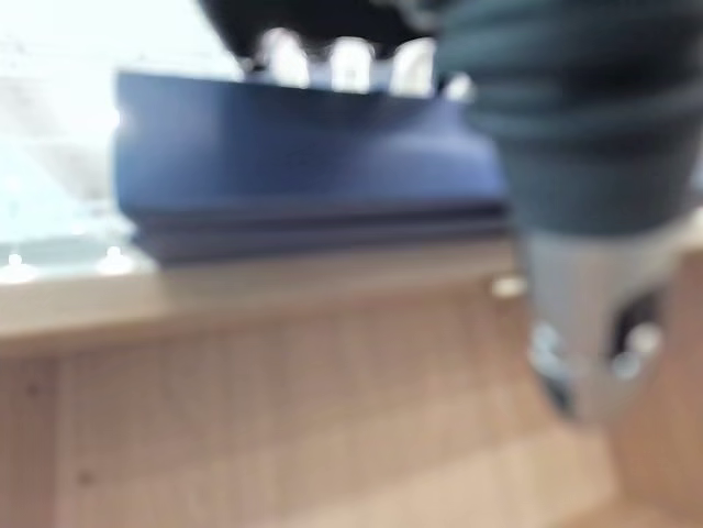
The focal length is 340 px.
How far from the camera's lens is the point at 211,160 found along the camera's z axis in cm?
9.1

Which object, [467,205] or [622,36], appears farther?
[467,205]

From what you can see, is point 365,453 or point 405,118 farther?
point 365,453

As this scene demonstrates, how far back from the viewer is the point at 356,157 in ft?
0.341

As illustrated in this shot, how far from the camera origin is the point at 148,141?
0.287 feet

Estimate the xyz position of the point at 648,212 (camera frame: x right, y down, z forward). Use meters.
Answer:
(0.050, -0.012, 0.060)

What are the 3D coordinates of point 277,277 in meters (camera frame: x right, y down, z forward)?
(-0.028, -0.002, 0.120)

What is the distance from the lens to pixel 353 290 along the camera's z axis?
0.126 meters

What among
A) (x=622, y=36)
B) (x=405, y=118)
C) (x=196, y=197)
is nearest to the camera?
(x=622, y=36)

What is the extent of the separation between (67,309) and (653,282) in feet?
0.511

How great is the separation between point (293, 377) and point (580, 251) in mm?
300

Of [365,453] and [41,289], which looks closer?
[41,289]

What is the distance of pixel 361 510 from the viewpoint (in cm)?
32.5

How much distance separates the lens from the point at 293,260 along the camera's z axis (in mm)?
123

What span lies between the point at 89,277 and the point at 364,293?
0.088m

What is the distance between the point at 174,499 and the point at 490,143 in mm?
350

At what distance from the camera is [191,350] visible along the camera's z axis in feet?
1.024

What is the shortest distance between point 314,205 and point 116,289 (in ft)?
0.219

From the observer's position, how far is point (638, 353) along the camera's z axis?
0.315ft

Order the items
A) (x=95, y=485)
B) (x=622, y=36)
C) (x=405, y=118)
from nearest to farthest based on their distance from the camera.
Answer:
(x=622, y=36)
(x=405, y=118)
(x=95, y=485)

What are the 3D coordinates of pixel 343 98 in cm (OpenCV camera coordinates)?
(-0.5, -5.8, 10.9)

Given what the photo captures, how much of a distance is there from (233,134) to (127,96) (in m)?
0.026

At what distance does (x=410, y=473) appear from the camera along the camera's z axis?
0.344 m
